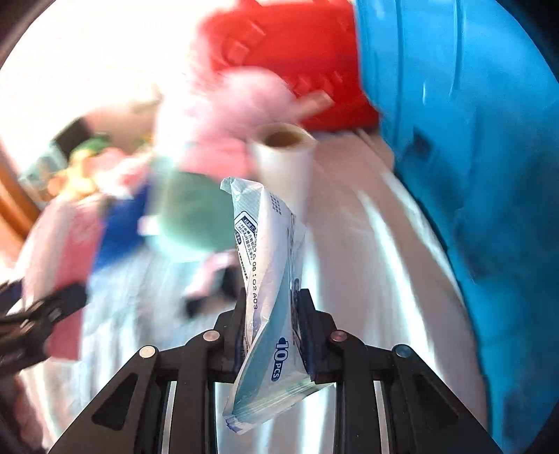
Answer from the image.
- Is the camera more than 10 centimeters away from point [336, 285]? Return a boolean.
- true
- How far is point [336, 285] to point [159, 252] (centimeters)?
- 19.5 centimeters
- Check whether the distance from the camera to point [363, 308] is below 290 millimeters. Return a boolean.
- true
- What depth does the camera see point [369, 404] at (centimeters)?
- 4.2 centimeters
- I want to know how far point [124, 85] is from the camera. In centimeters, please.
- 29.9 centimeters
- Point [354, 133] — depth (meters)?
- 0.304 meters
